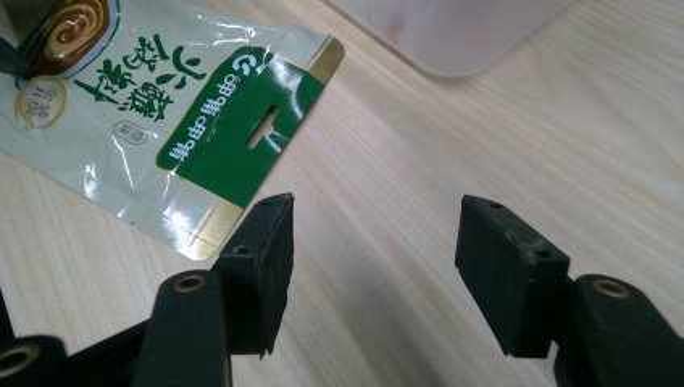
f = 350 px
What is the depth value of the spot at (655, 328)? 0.055 m
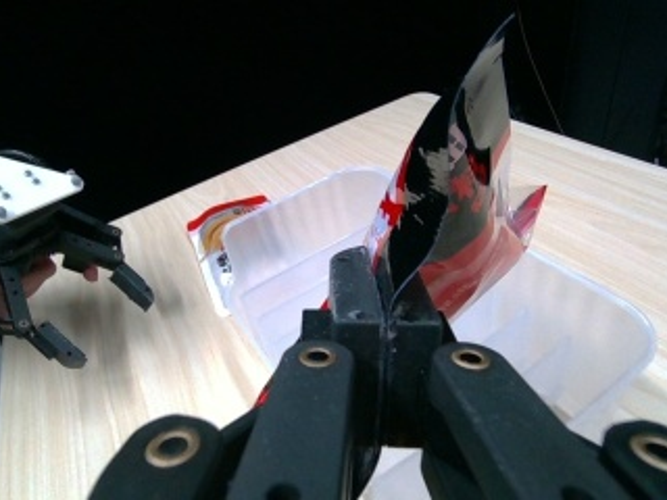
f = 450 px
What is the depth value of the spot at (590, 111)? 1.326 m
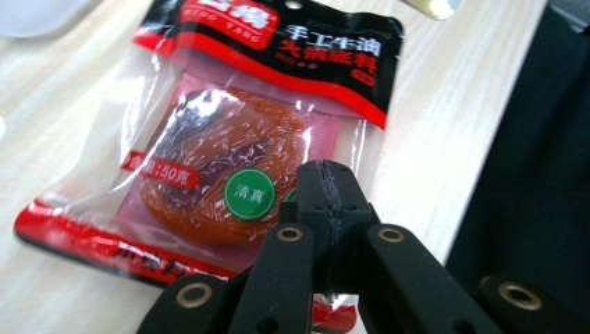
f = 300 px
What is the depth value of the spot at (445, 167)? 0.142 m
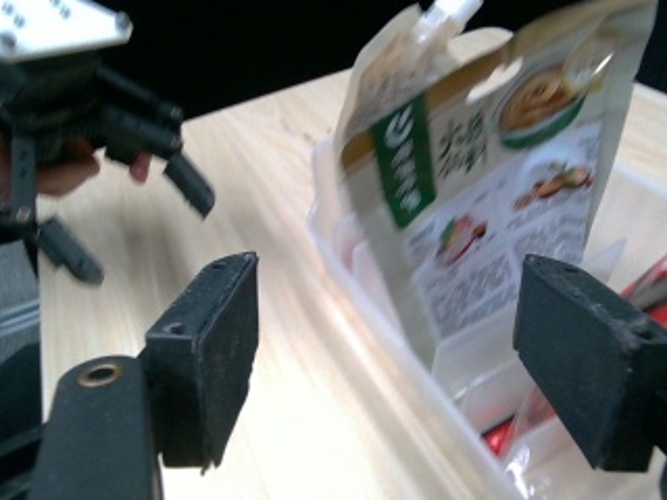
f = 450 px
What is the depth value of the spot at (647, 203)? 0.228 m
